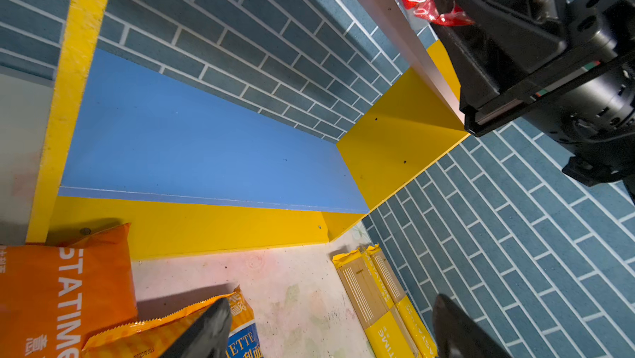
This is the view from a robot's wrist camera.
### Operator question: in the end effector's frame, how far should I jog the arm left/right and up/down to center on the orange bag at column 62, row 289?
23.7 centimetres left; 9.6 centimetres down

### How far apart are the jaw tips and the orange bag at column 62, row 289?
26.9 centimetres

